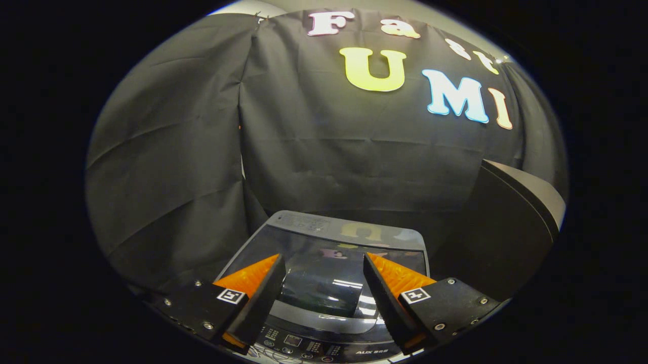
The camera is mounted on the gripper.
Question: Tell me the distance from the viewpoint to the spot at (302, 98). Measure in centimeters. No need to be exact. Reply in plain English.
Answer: The camera is separated from the spot at (302, 98) by 49 cm.

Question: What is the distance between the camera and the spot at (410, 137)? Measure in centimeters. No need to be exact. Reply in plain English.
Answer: The spot at (410, 137) sits 48 cm from the camera.

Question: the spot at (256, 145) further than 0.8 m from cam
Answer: No

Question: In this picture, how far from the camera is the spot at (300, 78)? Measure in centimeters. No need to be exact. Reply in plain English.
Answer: The spot at (300, 78) sits 45 cm from the camera.

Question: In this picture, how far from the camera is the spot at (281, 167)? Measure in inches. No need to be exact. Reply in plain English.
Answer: The spot at (281, 167) is at a depth of 23 in.

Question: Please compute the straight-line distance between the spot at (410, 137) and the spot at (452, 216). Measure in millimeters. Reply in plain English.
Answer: The distance from the spot at (410, 137) to the spot at (452, 216) is 398 mm.

